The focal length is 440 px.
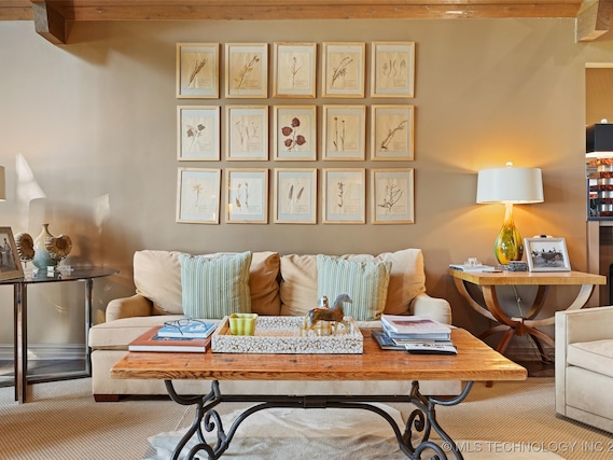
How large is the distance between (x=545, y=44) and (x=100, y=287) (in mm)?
3915

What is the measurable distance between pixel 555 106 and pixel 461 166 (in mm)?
854

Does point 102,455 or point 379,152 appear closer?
point 102,455

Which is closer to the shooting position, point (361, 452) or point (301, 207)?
point (361, 452)

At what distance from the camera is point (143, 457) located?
1.98 m

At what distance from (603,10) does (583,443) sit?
9.67 feet

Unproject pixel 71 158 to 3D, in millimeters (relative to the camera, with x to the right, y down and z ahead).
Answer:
(-1821, -551, 3383)

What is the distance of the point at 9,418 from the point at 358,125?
2915 mm

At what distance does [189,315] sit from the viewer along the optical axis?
2796 mm

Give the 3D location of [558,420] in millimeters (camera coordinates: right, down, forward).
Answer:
(1353, 1025, 2422)

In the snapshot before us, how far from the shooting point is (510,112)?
3.45m

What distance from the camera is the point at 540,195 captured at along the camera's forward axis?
314 cm

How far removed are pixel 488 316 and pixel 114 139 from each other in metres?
3.09

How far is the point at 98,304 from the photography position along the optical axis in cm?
343

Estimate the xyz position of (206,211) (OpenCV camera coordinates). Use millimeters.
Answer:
(-775, -142, 3399)

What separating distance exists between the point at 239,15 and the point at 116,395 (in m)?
2.81

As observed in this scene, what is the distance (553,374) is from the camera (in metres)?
3.13

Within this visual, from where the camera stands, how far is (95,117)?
3392mm

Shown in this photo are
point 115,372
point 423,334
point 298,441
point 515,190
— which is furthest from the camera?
point 515,190

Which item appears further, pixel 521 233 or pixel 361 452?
pixel 521 233

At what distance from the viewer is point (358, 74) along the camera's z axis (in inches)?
134

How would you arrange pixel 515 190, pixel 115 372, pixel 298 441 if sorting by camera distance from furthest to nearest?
pixel 515 190 > pixel 298 441 > pixel 115 372

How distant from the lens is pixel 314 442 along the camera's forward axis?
2086mm
